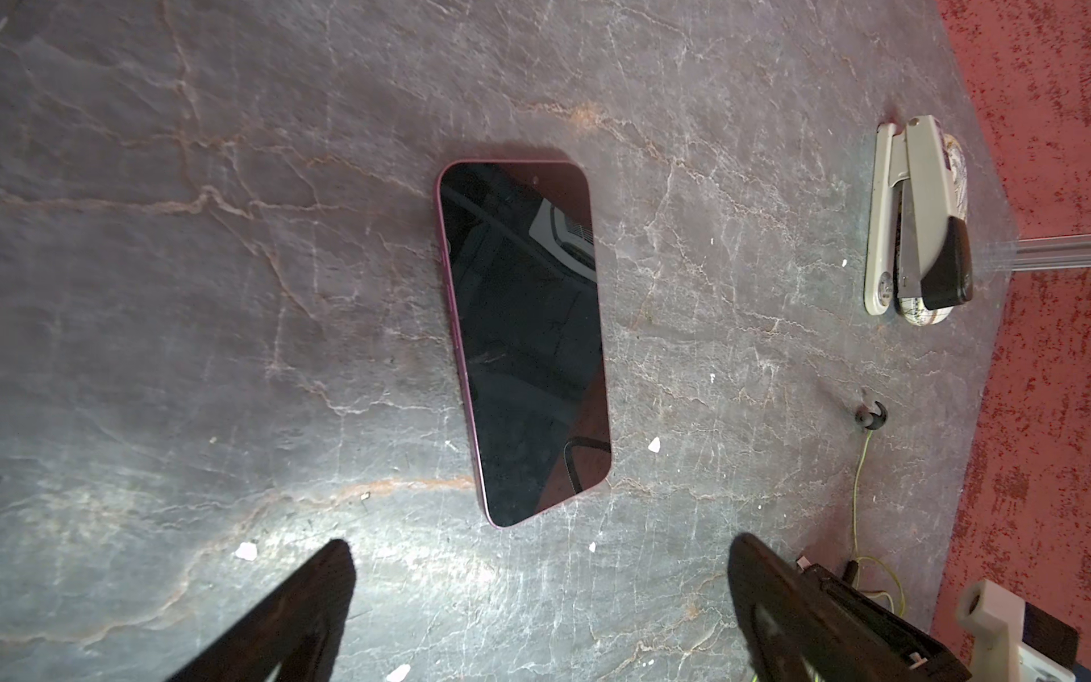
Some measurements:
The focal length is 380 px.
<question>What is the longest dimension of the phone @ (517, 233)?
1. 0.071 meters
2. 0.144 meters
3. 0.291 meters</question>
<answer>2.</answer>
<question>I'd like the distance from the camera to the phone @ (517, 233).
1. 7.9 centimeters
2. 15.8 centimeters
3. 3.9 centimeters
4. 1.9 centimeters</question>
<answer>2.</answer>
